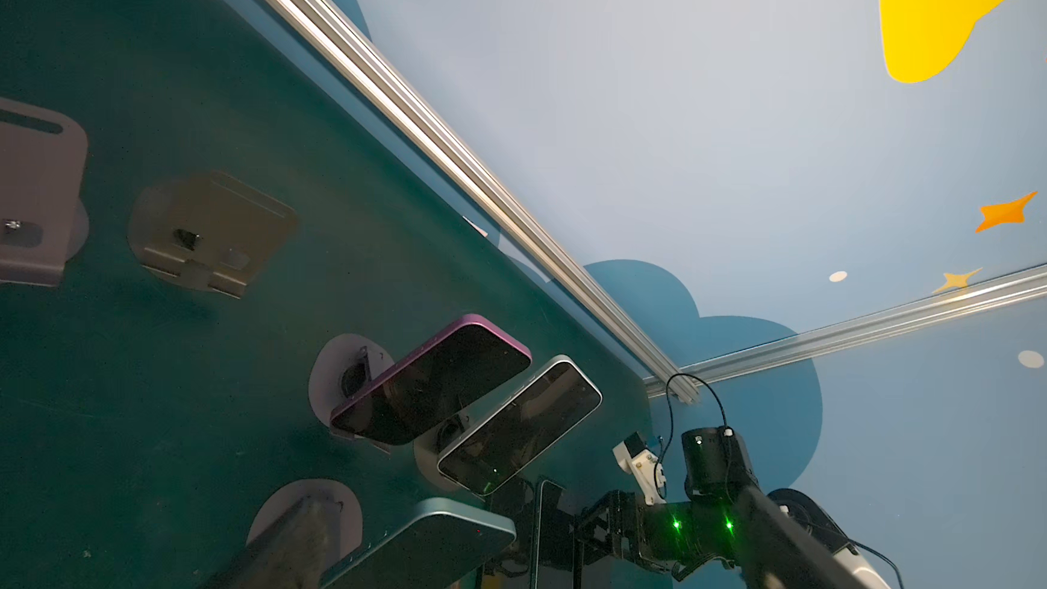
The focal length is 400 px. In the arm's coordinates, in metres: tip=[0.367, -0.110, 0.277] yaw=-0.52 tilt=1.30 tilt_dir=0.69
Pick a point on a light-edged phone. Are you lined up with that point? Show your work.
Light-edged phone: at (499, 445)
Spot straight below the gripper: (144, 576)
Error right in the image ≈ 0.180 m
Error up in the image ≈ 0.089 m
Image right, in the arm's axes = (cos(yaw), sin(yaw)) = (cos(-0.52), sin(-0.52)) = (0.868, -0.497)
Image up, in the arm's axes = (-sin(yaw), cos(yaw)) = (0.497, 0.868)
Move = error right · image right + error up · image up = 0.180 · (0.868, -0.497) + 0.089 · (0.497, 0.868) = (0.200, -0.012) m
Target = tip + move = (0.367, -0.110) + (0.200, -0.012) = (0.567, -0.122) m
Distance to move = √(0.200² + (-0.012)²) = 0.200 m
Lined up (within 0.02 m)? 0.200 ≥ 0.02, so no
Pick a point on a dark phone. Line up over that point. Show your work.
Dark phone: at (471, 355)
Spot straight below the gripper: (144, 576)
Error right in the image ≈ 0.085 m
Error up in the image ≈ 0.110 m
Image right, in the arm's axes = (cos(yaw), sin(yaw)) = (cos(-0.52), sin(-0.52)) = (0.868, -0.497)
Image up, in the arm's axes = (-sin(yaw), cos(yaw)) = (0.497, 0.868)
Move = error right · image right + error up · image up = 0.085 · (0.868, -0.497) + 0.110 · (0.497, 0.868) = (0.128, 0.053) m
Target = tip + move = (0.367, -0.110) + (0.128, 0.053) = (0.495, -0.057) m
Distance to move = √(0.128² + 0.053²) = 0.139 m
Lined up before the move (within 0.02 m)? 0.139 ≥ 0.02, so no
